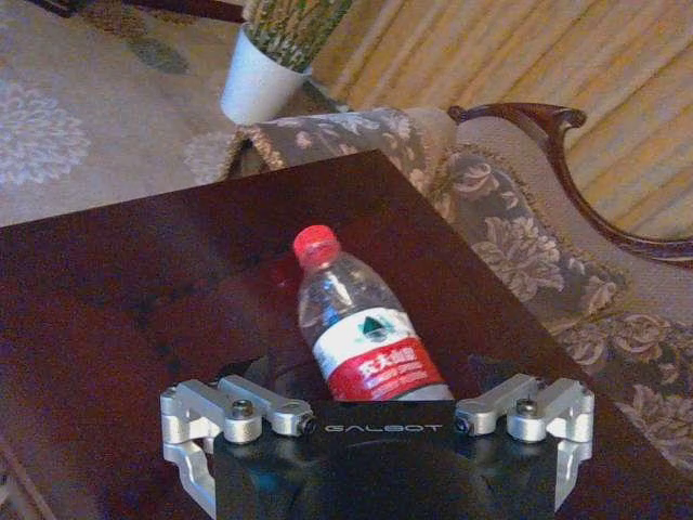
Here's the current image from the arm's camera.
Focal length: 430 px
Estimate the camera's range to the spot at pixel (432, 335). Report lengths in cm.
The spot at pixel (432, 335) is at a depth of 37.4 centimeters.
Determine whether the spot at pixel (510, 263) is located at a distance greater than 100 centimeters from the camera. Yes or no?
yes
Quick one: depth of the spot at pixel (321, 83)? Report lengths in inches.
Measured from the camera, the spot at pixel (321, 83) is 95.9 inches away.
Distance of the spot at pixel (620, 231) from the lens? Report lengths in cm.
The camera is separated from the spot at pixel (620, 231) by 147.1 centimeters.
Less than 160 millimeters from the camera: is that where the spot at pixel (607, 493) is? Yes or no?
no
